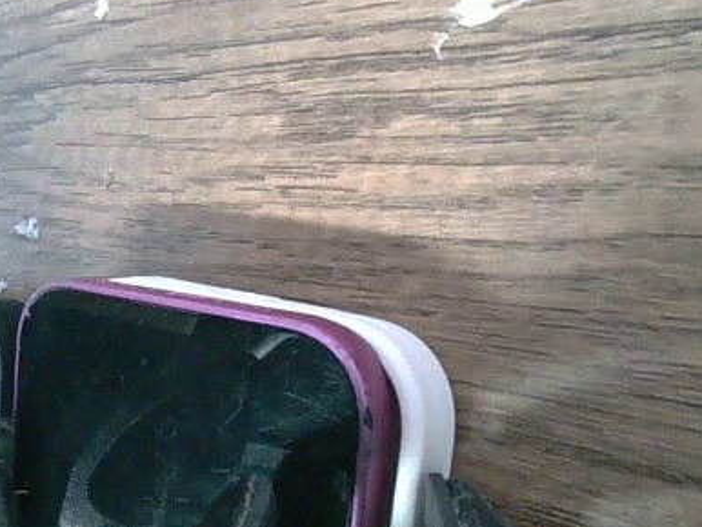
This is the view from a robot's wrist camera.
Which has the lower depth value, the phone case seen at (419, 375) or the point at (142, 277)?
Answer:
The phone case seen at (419, 375).
Which has the lower depth value, the point at (330, 520) or the point at (215, 202)?
Answer:
The point at (330, 520).
Which has the lower depth value, the point at (642, 278) or the point at (90, 11)?
Answer:
The point at (642, 278).
Which has the lower depth value, the point at (497, 173) or the point at (135, 171)?
Answer:
The point at (497, 173).
